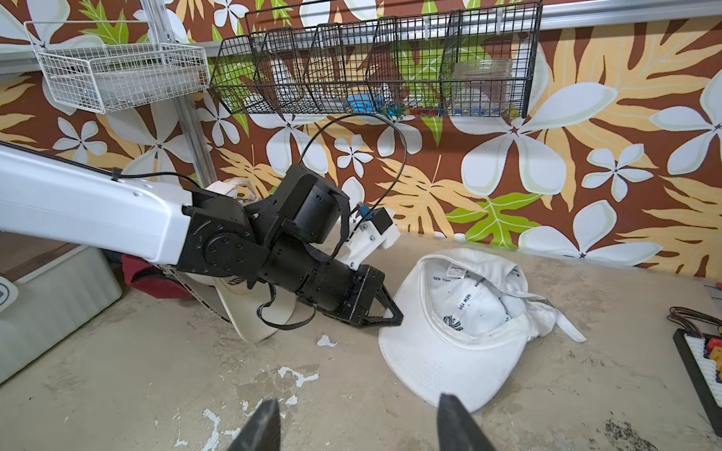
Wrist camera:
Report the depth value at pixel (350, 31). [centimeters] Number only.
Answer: 61.3
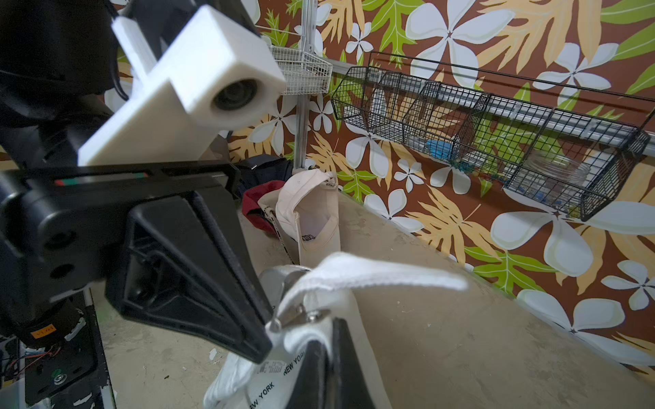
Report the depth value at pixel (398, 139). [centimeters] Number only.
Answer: 57.6
